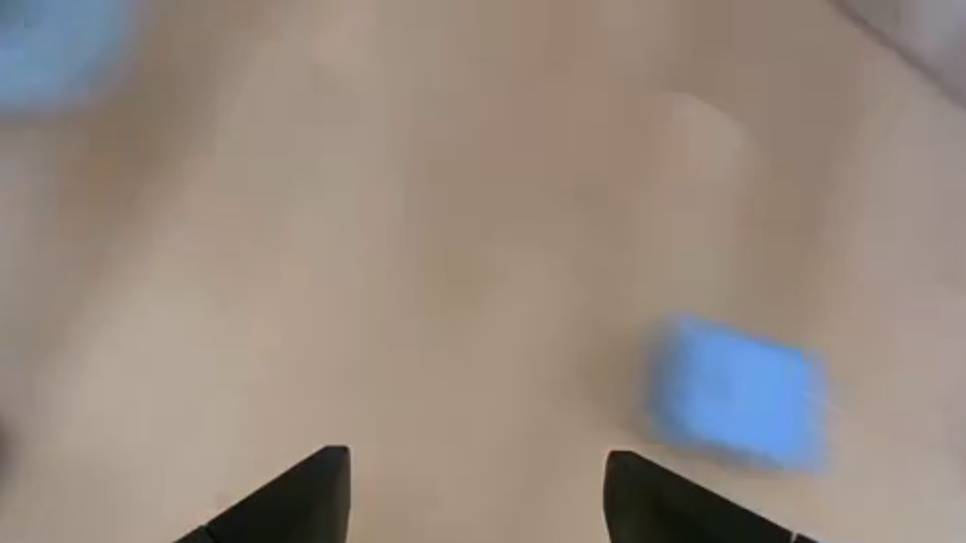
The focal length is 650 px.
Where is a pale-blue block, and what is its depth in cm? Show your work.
Position in the image: (738, 389)
Edges: (726, 453), (753, 338)
Size in pixels = √((753 - 726)² + (453 - 338)²) = 118 px
Real size ≈ 4.6 cm
Depth = focal length · real size / size in pixels = 650 · 4.6 / 118 = 25.3 cm
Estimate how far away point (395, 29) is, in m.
0.297
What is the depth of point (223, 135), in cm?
27.3
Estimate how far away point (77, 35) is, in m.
0.263
